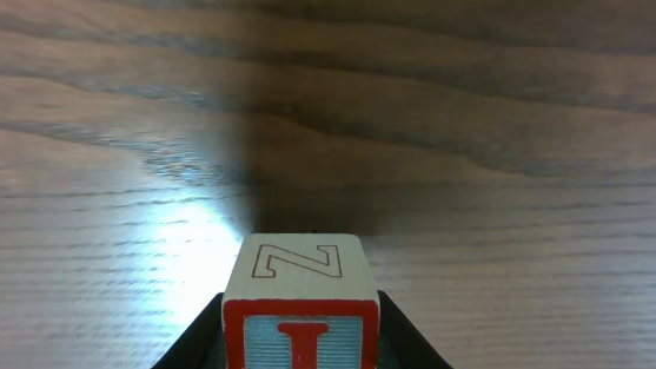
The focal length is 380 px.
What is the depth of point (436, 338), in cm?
12.6
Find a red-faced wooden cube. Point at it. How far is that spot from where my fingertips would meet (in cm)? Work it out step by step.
Where the fingertips would meet: pixel (293, 322), depth ≈ 9.5 cm
Red-faced wooden cube: pixel (302, 300), depth ≈ 7.2 cm
Forward = object depth - fingertip depth = 7.2 - 9.5 = -2.3 cm
Right of the fingertips ≈ 0.2 cm
Down from the fingertips ≈ -1.3 cm
Total distance = √(forward² + right² + down²) = √((-2.3)² + 0.2² + (-1.3)²) = 2.6 cm
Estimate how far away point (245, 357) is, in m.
0.074
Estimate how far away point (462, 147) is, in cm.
10.7
